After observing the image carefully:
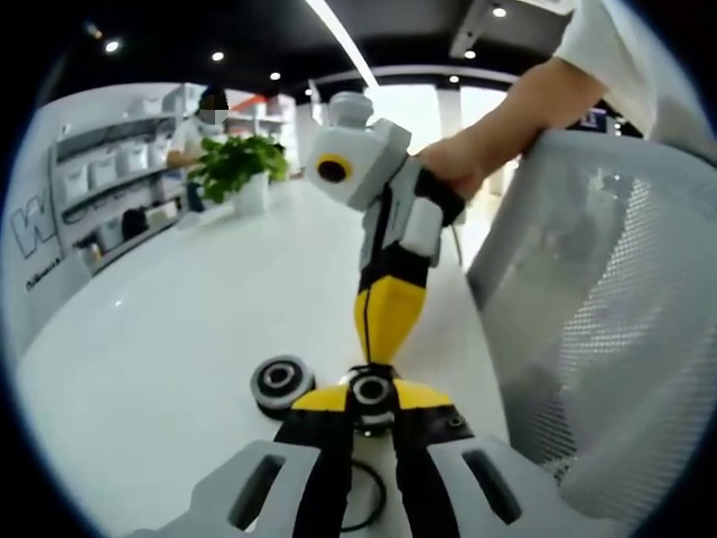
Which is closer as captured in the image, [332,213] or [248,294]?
[248,294]

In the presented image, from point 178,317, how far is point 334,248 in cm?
24.8

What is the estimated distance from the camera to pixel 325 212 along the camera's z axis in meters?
0.584

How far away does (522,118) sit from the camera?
16.3 centimetres

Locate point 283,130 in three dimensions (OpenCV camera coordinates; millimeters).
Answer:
(-1536, -2703, 3692)

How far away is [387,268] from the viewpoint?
13.3cm

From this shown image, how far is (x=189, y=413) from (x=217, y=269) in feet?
0.894

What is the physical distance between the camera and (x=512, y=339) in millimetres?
180

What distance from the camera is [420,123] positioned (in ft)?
13.752

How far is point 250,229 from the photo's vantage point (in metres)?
0.538

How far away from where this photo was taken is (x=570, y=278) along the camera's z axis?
13.9cm

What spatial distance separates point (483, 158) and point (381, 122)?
0.108m

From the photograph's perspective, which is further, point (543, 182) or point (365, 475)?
point (543, 182)

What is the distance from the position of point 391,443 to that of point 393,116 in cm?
536.5

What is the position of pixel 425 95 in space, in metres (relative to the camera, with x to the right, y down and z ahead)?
(1.257, -3.790, 3.894)

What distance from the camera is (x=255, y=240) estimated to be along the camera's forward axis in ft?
1.464

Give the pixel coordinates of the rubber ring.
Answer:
(356, 388)

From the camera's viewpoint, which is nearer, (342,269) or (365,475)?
(365,475)
